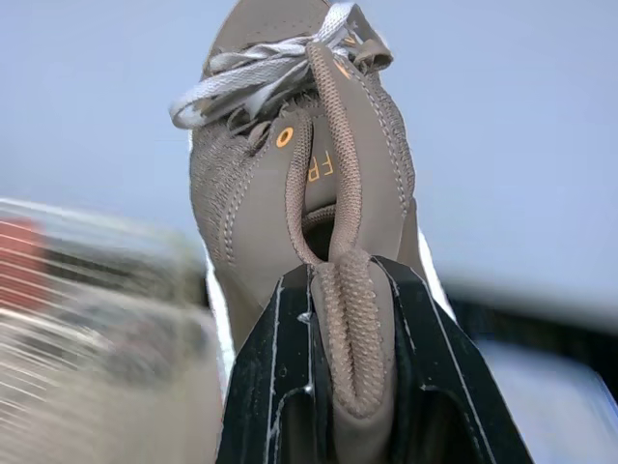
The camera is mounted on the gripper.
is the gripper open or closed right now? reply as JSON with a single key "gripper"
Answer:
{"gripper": "closed"}
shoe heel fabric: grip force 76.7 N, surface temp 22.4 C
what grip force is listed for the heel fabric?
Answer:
76.7 N
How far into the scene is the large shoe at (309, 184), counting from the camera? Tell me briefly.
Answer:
The large shoe at (309, 184) is at a depth of 0.104 metres.
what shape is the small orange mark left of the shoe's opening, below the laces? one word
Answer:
ring
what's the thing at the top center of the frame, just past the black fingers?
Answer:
It's a grey-brown shoe with light grey laces.
